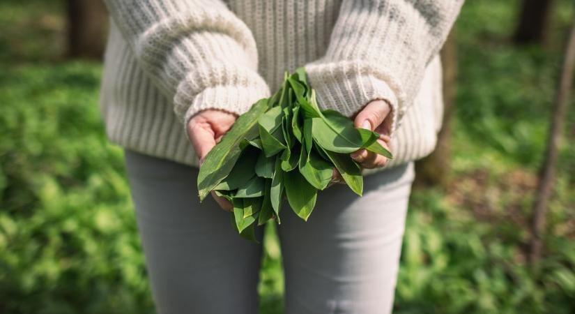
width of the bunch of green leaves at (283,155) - 18.3 cm
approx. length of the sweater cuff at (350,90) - 11.1 cm
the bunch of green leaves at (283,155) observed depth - 84.6 cm
